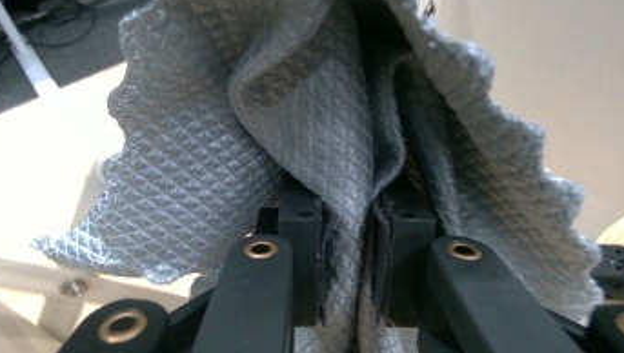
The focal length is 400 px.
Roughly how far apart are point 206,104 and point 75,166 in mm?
259

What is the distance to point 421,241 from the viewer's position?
0.078 meters

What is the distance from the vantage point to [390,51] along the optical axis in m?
0.087

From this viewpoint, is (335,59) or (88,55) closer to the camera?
(335,59)

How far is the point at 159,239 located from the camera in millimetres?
91

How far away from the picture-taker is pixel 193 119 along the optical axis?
0.284 ft

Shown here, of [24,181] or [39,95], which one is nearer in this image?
[24,181]

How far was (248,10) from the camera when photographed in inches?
3.09

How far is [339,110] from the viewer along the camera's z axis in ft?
0.269

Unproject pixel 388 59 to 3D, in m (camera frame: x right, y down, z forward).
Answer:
(0.017, -0.026, 0.087)

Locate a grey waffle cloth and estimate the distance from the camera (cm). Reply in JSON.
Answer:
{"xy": [277, 100], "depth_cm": 8.4}

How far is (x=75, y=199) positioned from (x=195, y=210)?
23.1cm

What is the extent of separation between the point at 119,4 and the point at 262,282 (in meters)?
1.999

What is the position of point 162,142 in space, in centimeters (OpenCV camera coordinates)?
(-3.3, -0.7, 8.6)

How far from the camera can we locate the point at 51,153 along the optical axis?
30.0 cm

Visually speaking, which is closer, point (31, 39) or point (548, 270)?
point (548, 270)

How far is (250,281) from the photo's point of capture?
0.207ft
